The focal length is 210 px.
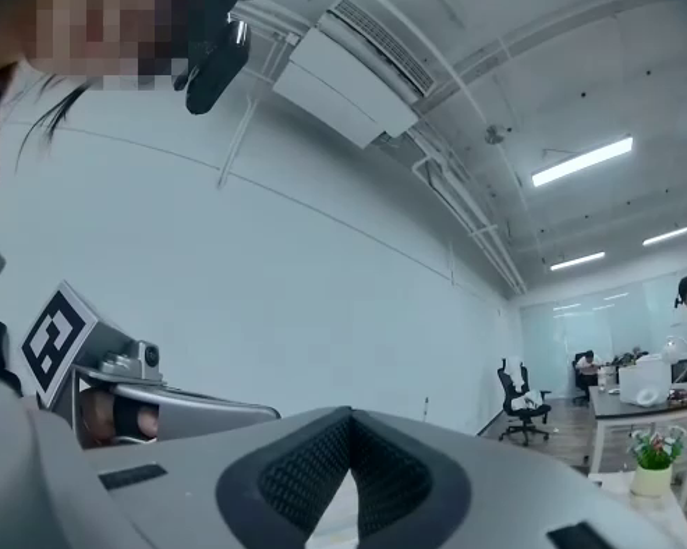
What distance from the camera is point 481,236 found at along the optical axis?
2319mm

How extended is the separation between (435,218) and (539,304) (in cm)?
362.7

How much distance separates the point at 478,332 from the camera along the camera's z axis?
2.515 m

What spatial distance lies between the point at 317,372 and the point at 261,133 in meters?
1.510

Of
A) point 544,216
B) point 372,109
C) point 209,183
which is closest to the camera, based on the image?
point 209,183

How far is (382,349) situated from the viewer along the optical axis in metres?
1.375

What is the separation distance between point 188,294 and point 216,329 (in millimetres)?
188

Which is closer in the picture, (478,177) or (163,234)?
(163,234)

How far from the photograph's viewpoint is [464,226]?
221.0 cm

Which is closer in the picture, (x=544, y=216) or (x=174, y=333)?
(x=174, y=333)

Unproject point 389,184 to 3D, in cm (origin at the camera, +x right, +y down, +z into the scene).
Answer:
(44.1, -88.5, 197.7)

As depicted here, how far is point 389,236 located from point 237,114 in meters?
1.410

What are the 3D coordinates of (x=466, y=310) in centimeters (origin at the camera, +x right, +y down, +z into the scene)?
(154.2, 42.7, 238.9)

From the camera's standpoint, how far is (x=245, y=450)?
2.32 inches

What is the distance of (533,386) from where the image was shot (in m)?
3.072

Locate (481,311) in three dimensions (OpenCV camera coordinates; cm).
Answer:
(204.7, 51.8, 274.5)

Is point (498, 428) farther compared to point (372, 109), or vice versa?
point (498, 428)

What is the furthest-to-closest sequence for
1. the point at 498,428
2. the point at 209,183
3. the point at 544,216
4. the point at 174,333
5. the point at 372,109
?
the point at 544,216
the point at 498,428
the point at 372,109
the point at 209,183
the point at 174,333

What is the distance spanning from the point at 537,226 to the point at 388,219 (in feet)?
11.235

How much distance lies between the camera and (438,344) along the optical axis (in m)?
1.818

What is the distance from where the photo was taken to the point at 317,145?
1507 millimetres

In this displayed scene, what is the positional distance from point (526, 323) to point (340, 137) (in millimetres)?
5059

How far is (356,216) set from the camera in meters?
1.550
